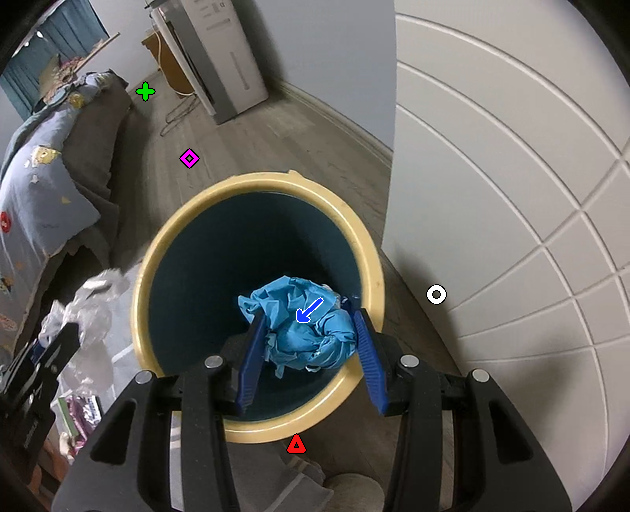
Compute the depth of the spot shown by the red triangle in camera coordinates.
Roughly 34.6 centimeters.
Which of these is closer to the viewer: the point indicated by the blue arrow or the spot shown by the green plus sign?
The point indicated by the blue arrow.
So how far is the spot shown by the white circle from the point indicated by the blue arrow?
Roughly 26.8 centimeters.
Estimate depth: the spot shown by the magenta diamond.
Roughly 73.4 centimeters.
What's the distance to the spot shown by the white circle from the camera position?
Roughly 31.0 centimeters.
